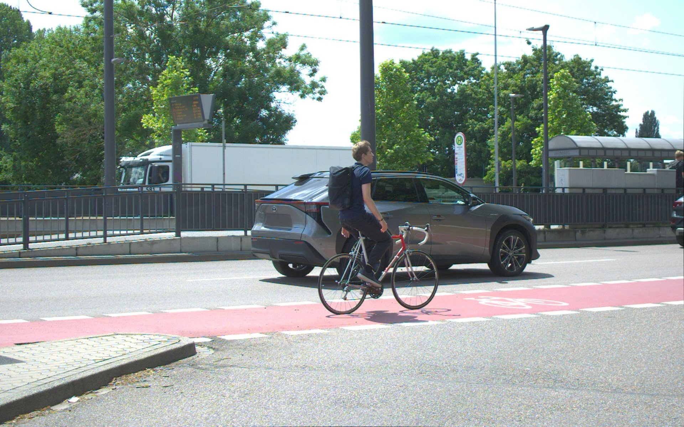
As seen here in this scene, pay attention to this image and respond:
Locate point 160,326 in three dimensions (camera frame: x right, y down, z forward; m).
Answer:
(-1.85, 1.20, 12.58)

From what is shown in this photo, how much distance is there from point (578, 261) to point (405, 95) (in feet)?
139

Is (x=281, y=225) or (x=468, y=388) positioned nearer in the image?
(x=468, y=388)

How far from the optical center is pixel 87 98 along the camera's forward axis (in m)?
68.8

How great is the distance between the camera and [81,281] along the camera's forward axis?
1754 cm

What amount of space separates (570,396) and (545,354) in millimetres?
2122

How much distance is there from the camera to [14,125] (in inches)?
3142

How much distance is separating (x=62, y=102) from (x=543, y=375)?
73395 millimetres

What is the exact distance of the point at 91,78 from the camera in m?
73.3

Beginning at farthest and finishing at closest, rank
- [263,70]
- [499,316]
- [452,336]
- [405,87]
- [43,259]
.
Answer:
[263,70] → [405,87] → [43,259] → [499,316] → [452,336]

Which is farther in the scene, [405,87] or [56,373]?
[405,87]

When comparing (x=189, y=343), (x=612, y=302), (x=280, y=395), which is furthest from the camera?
(x=612, y=302)

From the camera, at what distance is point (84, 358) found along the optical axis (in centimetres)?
978

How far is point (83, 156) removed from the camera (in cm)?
7452

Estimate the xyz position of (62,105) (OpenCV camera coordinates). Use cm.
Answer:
(-1752, -650, 7722)

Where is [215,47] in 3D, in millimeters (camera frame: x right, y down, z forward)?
(-7179, -9317, 70542)

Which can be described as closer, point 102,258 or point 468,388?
point 468,388

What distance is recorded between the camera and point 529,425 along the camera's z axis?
7799mm

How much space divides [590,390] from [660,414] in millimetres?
1018

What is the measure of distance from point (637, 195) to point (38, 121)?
57.8 m

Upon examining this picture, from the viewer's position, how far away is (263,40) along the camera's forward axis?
7650cm

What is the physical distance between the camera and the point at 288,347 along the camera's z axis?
11.2m

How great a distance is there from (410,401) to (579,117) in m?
63.8
